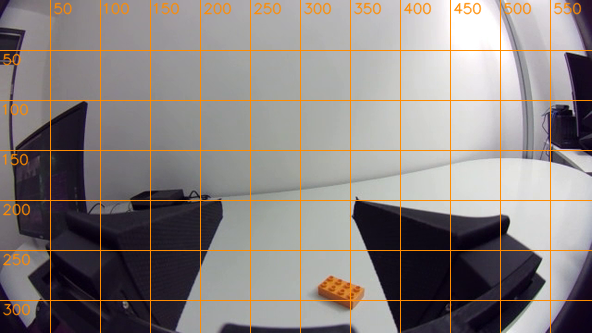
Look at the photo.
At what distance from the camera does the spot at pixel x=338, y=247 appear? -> 15.2 in.
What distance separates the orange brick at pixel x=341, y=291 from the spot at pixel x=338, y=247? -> 5.8 in.
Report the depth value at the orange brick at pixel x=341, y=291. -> 9.5 in.
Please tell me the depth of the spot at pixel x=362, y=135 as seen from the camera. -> 29.8 in.
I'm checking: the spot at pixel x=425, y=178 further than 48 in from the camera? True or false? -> False.
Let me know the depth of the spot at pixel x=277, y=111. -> 30.1 in.
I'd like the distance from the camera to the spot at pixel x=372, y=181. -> 28.8 in.
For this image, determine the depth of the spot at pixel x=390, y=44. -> 27.1 in.
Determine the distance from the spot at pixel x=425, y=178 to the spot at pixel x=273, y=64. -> 27.9 in.
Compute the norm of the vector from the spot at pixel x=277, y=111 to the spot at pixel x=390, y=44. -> 21.1 in.
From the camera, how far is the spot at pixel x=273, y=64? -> 28.9 in.
